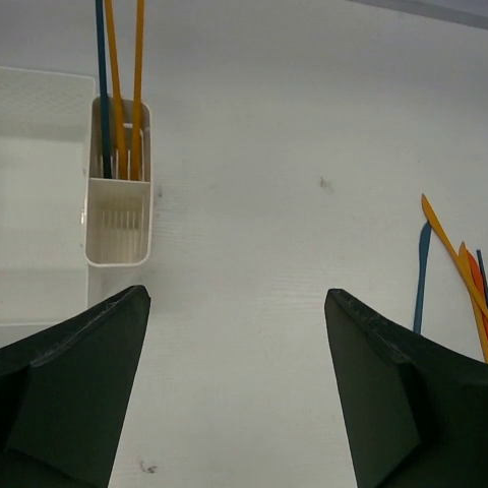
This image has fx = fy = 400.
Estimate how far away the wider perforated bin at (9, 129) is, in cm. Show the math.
Physical span ≈ 22.2 cm
Edge pixels: (12, 69), (12, 322)
Span in pixels = 322 − 69 = 253 px
Distance from the camera = focal length × physical span ÷ span in pixels = 400 × 22.2 ÷ 253 = 35.1 cm
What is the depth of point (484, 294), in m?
0.505
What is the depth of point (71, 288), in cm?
38.5
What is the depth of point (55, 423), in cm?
8.1
